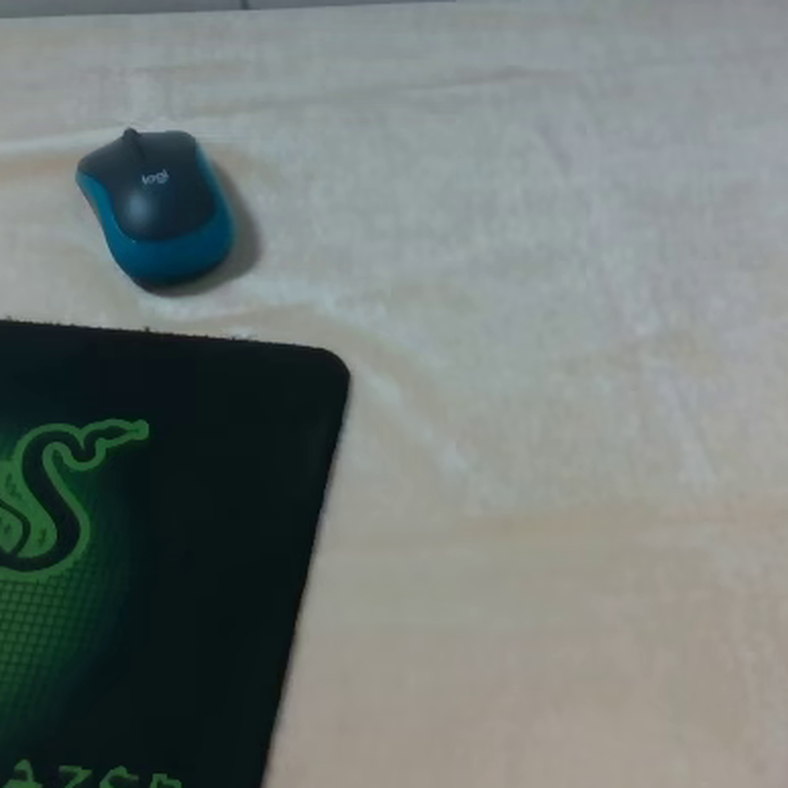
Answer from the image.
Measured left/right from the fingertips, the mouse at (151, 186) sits 7.4 cm left.
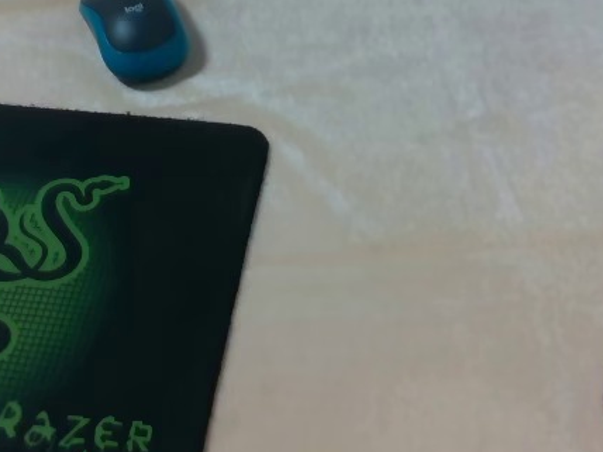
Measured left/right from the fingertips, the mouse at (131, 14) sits 7.4 cm left.
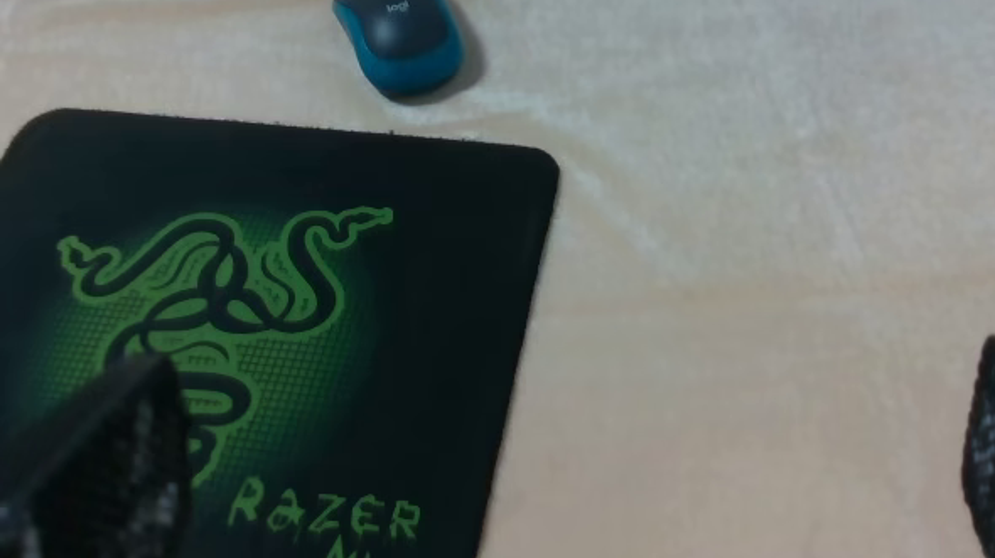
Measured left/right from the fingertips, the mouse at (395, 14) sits 7.4 cm left.
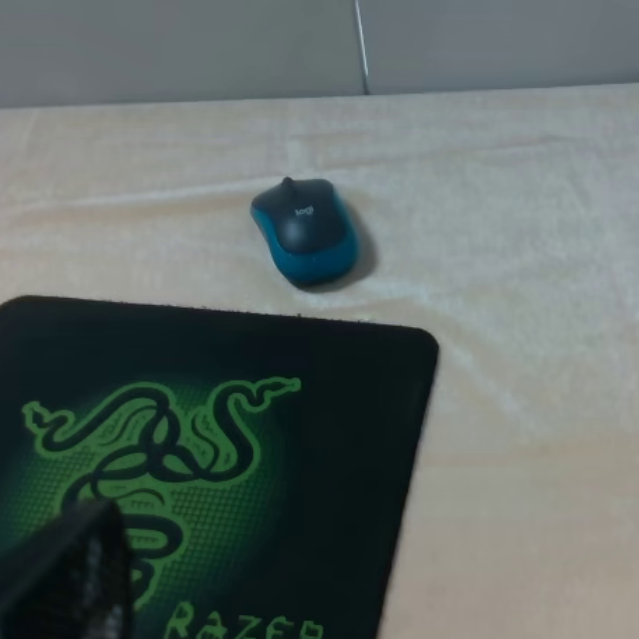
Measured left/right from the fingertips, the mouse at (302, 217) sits 7.4 cm left.
